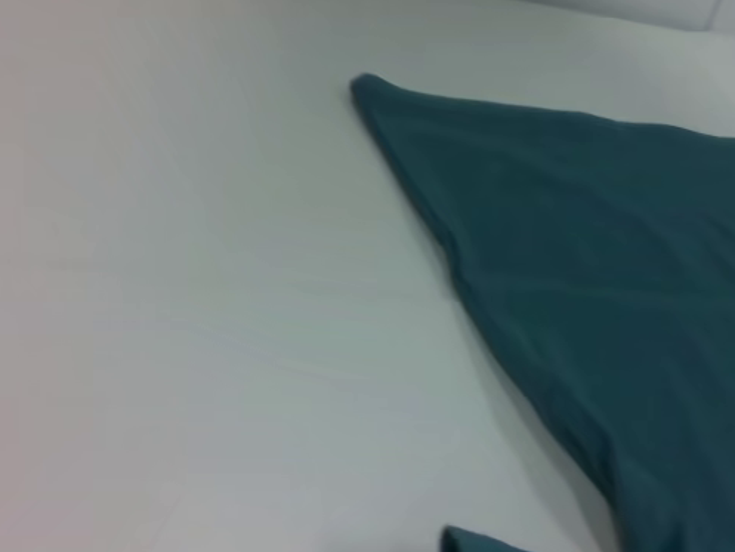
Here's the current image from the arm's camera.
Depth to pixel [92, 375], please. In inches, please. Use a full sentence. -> Pixel [92, 375] is at a depth of 12.5 in.
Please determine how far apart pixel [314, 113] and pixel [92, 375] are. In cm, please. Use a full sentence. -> Pixel [92, 375] lies at a distance from pixel [314, 113] of about 28.8 cm.
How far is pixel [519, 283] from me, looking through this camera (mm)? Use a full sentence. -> Seen from the camera, pixel [519, 283] lies at a depth of 440 mm.
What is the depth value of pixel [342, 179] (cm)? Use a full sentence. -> The camera is separated from pixel [342, 179] by 49.5 cm.
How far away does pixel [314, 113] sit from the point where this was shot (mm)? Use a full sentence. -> In this image, the depth of pixel [314, 113] is roughly 564 mm.
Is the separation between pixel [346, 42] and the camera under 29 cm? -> no
